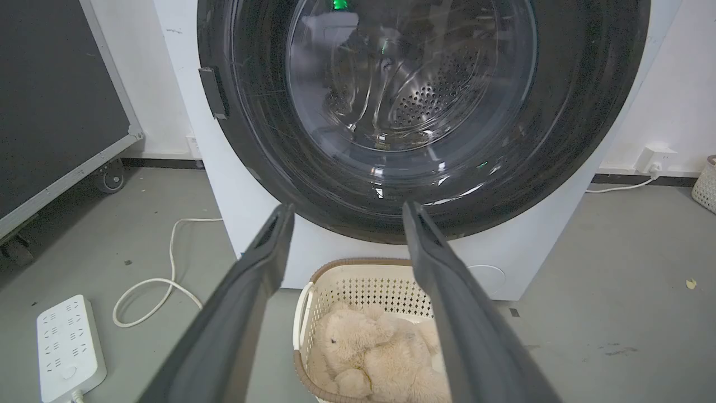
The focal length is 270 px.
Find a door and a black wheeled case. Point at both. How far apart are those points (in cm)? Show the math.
Door: at (582, 112), depth ≈ 30.0 cm
Black wheeled case: at (55, 106), depth ≈ 73.0 cm
Offset in the image plane ≈ 112.4 cm
Depth offset = 73.0 − 30.0 = 43.0 cm
Straight-line distance = √(offset in the image plane² + depth offset²) = √(112.4² + 43.0²) = 120.3 cm
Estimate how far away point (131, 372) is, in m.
0.500
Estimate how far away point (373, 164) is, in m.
0.441
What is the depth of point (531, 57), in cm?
32.1
